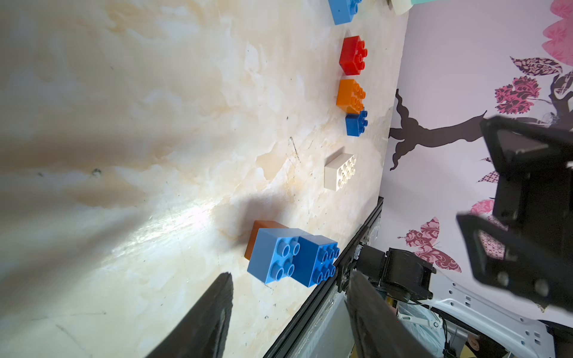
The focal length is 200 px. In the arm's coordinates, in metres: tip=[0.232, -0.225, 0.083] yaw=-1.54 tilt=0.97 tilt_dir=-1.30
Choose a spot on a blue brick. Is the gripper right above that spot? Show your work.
Blue brick: pixel (319, 251)
Spot straight below the gripper: (203, 236)
Error right in the image: about 0.059 m
Error up in the image: about -0.024 m
Image right, in the arm's axes = (cos(yaw), sin(yaw)) = (cos(-1.54), sin(-1.54)) = (0.031, -1.000)
Image up, in the arm's axes = (-sin(yaw), cos(yaw)) = (1.000, 0.031)
Move = error right * image right + error up * image up = 0.059 * (0.031, -1.000) + (-0.024) * (1.000, 0.031) = (-0.022, -0.060) m
New position = tip + move = (0.232, -0.225) + (-0.022, -0.060) = (0.210, -0.285) m
Length of the move = sqrt((-0.022)^2 + (-0.060)^2) = 0.064 m
Lined up (within 0.02 m)? 0.064 >= 0.02, so no
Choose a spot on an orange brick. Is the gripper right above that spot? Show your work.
Orange brick: pixel (351, 92)
Spot straight below the gripper: (203, 236)
Error right in the image: about 0.204 m
Error up in the image: about 0.097 m
Image right, in the arm's axes = (cos(yaw), sin(yaw)) = (cos(-1.54), sin(-1.54)) = (0.031, -1.000)
Image up, in the arm's axes = (-sin(yaw), cos(yaw)) = (1.000, 0.031)
Move = error right * image right + error up * image up = 0.204 * (0.031, -1.000) + 0.097 * (1.000, 0.031) = (0.103, -0.201) m
New position = tip + move = (0.232, -0.225) + (0.103, -0.201) = (0.335, -0.426) m
Length of the move = sqrt(0.103^2 + (-0.201)^2) = 0.226 m
Lined up (within 0.02 m)? 0.226 >= 0.02, so no
